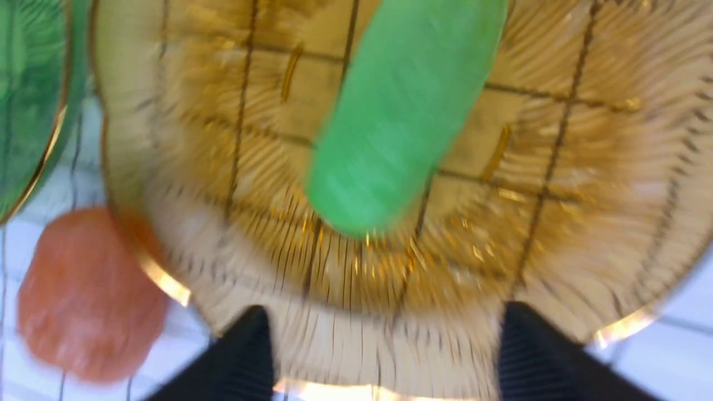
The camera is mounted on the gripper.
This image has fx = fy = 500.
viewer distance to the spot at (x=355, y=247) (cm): 23.9
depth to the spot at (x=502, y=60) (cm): 20.7
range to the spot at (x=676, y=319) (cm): 20.8
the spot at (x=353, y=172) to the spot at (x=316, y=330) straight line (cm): 10.0
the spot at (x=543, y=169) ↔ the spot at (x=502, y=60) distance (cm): 4.8
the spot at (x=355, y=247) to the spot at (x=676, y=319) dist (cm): 13.9
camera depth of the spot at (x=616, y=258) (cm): 20.7
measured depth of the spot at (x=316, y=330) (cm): 25.4
